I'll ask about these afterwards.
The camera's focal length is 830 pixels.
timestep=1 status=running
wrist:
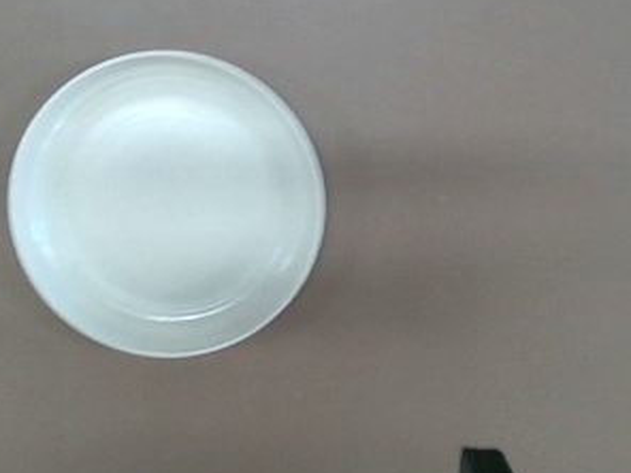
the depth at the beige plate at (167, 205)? 53.9 centimetres
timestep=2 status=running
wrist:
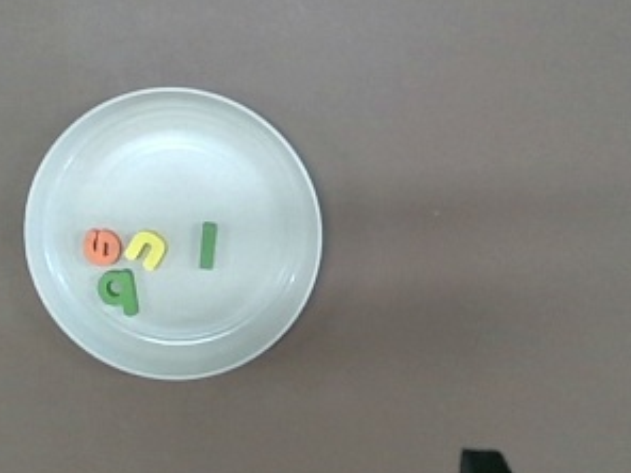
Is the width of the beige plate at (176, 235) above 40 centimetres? no
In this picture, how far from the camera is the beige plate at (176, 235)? 56.6 centimetres
